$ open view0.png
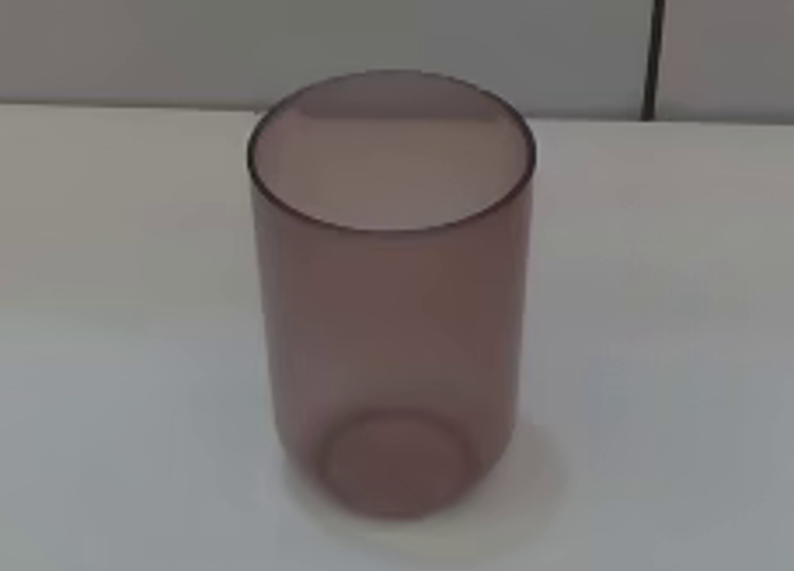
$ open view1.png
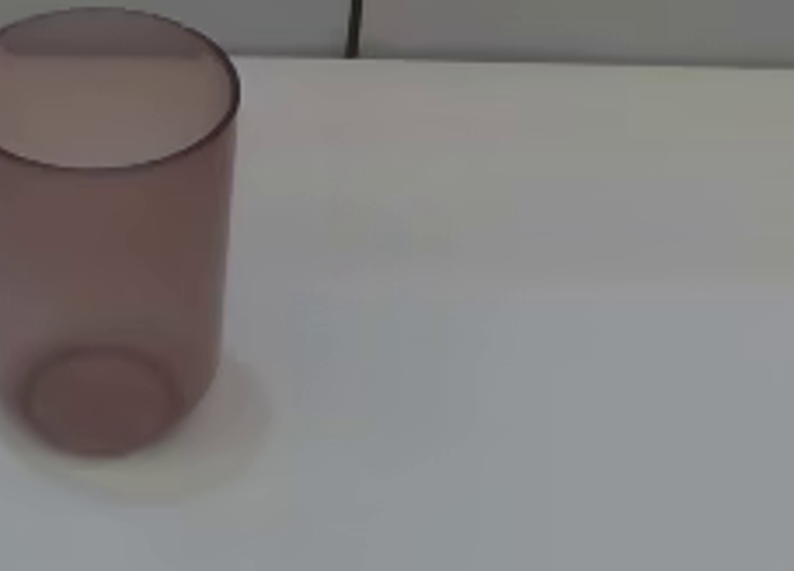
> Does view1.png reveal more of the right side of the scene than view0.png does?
yes
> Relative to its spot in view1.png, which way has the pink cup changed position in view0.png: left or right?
right
